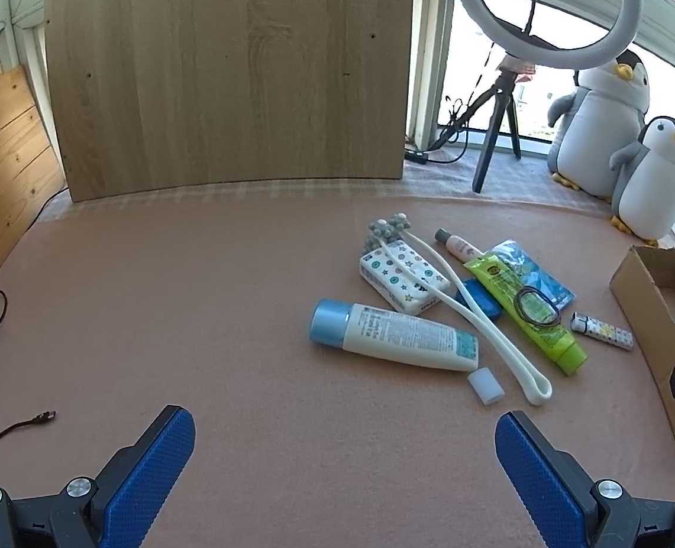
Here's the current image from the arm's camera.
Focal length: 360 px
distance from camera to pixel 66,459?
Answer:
21.7 centimeters
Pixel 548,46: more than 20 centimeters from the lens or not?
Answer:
yes
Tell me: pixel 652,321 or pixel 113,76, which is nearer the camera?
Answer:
pixel 652,321
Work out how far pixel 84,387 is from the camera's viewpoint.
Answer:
27.0 centimeters
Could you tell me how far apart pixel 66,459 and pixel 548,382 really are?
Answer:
42.5 centimeters
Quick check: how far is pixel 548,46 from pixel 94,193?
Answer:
72.3 centimeters
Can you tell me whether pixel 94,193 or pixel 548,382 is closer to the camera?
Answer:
pixel 548,382
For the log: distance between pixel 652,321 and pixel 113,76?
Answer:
75.3 centimeters
